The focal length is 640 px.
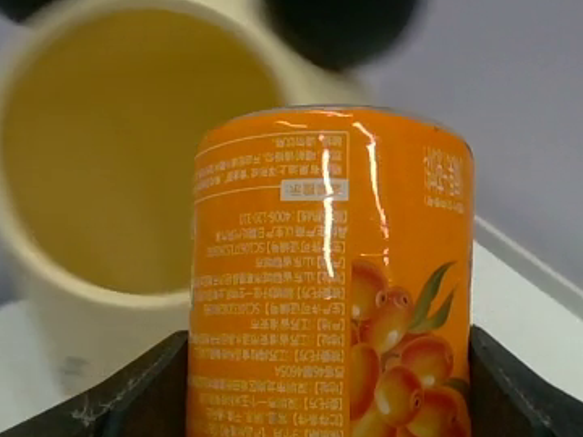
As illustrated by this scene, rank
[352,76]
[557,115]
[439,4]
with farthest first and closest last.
[439,4] → [557,115] → [352,76]

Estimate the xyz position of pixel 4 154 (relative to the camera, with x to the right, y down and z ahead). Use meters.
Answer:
(-0.128, -0.028, 0.301)

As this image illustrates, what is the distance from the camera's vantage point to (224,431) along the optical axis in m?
0.12

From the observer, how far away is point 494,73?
2.016 feet

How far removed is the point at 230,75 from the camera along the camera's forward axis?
293 millimetres

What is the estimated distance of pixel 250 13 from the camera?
0.28m

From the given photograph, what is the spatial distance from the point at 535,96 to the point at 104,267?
42.7cm

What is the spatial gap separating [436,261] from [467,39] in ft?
1.85

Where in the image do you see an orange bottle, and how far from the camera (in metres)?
[331, 356], 0.112 metres

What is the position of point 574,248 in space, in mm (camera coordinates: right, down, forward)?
(276, 29, 602)

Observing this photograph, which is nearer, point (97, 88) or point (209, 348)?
point (209, 348)

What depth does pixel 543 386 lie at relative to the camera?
101 millimetres

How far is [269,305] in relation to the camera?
4.59 inches

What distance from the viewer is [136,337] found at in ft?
0.89

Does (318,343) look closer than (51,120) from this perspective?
Yes

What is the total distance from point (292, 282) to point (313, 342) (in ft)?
0.04

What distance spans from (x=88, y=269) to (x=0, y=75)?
0.10 metres

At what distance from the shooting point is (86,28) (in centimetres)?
29.3
